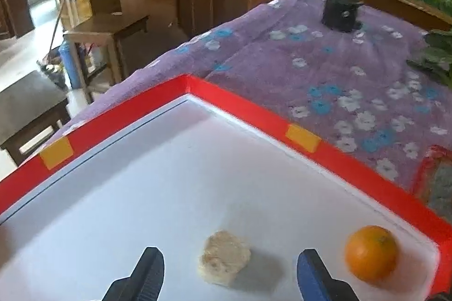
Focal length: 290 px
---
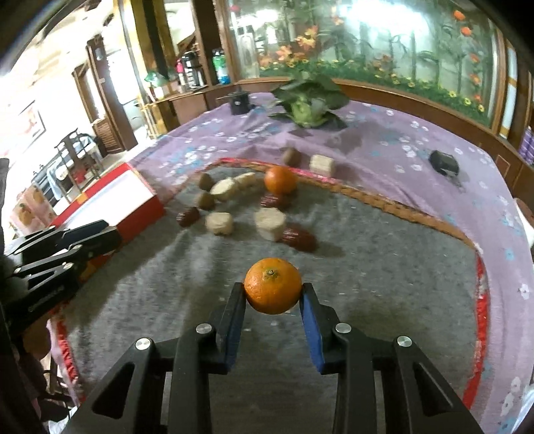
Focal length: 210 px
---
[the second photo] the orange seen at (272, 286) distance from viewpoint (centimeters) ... 10.6
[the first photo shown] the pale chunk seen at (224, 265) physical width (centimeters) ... 2.3
